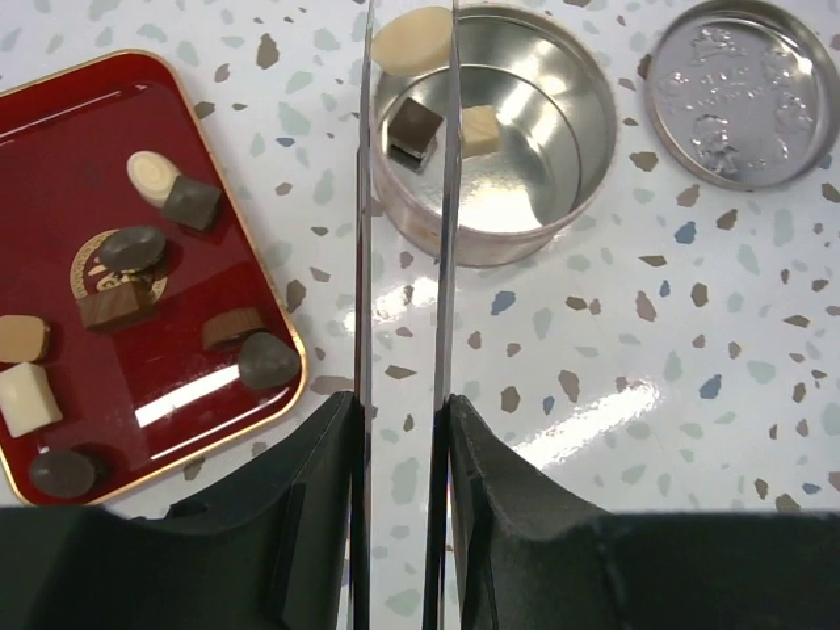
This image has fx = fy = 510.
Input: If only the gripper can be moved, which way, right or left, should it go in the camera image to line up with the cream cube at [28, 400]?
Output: Left
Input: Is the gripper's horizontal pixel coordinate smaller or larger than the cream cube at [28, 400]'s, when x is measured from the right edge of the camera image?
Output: Smaller
